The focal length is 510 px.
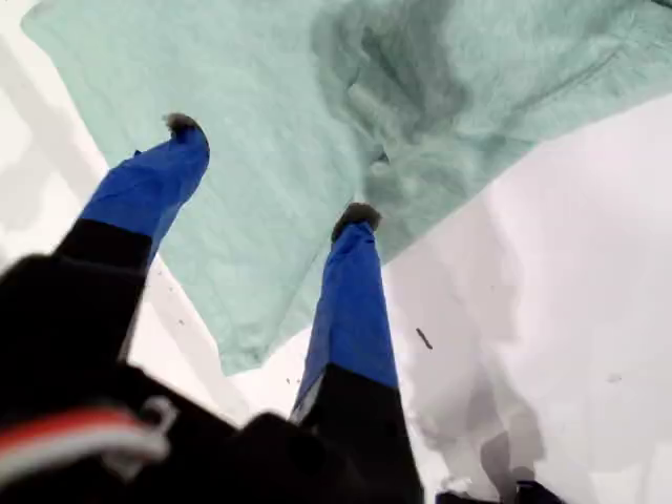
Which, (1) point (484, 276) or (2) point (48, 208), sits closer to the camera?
(1) point (484, 276)

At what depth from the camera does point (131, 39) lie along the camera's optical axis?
303 millimetres

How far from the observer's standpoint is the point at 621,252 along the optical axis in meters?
0.255

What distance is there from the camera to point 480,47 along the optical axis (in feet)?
0.749

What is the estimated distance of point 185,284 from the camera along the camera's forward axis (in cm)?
37.7

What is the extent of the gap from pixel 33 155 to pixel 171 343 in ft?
0.563

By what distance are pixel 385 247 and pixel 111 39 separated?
20.4 cm

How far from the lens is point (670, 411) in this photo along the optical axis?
276 mm

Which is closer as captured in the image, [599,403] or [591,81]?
[591,81]

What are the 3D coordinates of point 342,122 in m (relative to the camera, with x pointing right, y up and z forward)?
(0.005, 0.069, 0.273)

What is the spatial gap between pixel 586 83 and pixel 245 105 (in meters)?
0.174

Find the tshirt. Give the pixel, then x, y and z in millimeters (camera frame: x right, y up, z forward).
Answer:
[264,84], at (-38, 92, 282)

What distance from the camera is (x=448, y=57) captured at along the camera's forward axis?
23.6cm

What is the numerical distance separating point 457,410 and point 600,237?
14.3 cm

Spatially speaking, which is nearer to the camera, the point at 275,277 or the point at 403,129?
the point at 403,129

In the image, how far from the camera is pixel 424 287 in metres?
0.305

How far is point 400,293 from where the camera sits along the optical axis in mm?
313

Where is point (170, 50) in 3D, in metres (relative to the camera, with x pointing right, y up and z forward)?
(-0.093, 0.115, 0.297)
